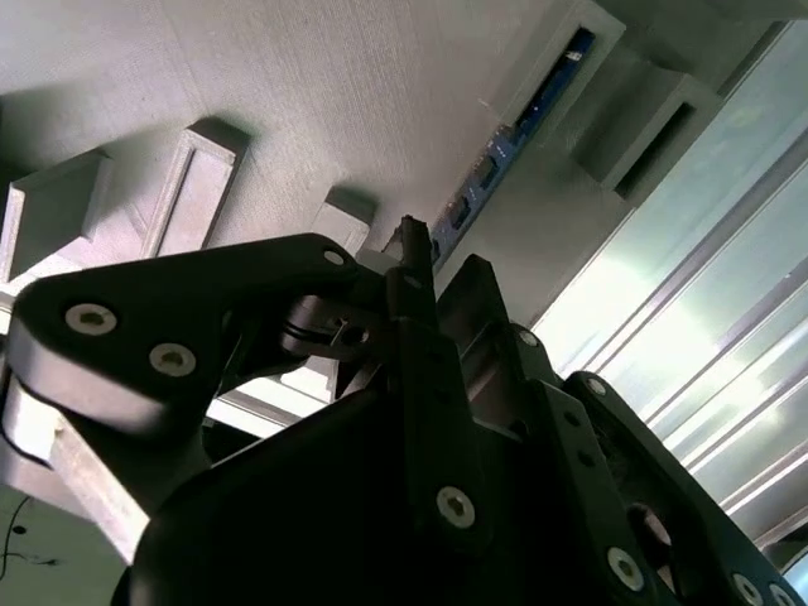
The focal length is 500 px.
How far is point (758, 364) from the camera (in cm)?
21.4
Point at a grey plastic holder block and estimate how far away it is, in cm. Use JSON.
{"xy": [211, 148], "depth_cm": 15.3}
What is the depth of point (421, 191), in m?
0.171
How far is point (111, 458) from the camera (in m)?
0.065
